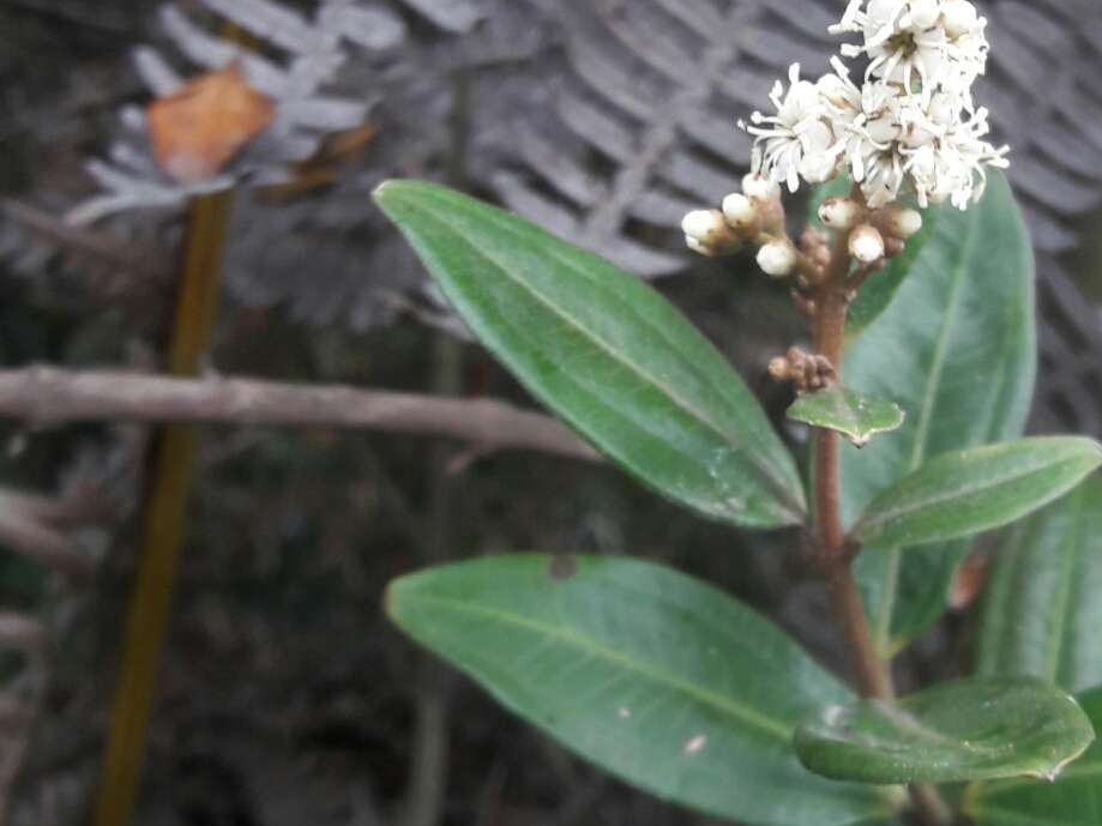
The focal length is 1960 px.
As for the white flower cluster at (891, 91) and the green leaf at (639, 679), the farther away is the green leaf.
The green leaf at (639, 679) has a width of 3.6 cm.
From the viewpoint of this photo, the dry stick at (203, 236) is 46.7 cm away.
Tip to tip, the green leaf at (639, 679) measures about 9.3 cm.
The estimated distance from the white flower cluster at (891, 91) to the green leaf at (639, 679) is 12.8 cm.
